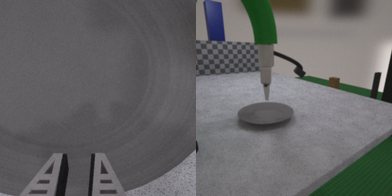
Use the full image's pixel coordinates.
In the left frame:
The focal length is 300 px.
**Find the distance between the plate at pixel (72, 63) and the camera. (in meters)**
0.198 meters

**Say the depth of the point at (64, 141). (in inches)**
9.5 inches

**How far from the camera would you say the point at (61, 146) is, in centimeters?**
24.3 centimeters

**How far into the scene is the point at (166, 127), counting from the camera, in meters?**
0.218 meters

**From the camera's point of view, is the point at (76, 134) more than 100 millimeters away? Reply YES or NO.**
YES

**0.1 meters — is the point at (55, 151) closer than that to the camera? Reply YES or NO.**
NO

